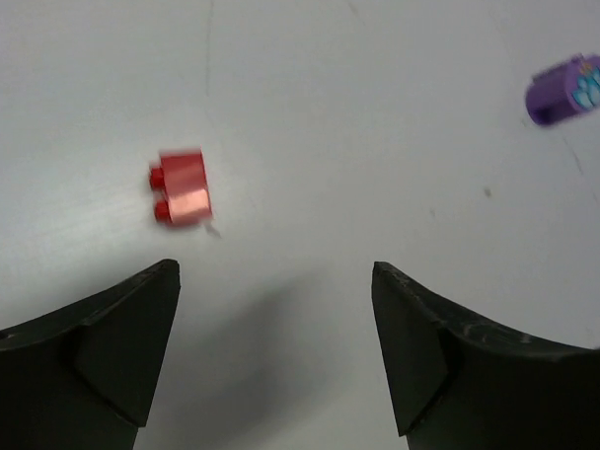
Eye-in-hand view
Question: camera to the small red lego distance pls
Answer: 0.173 m

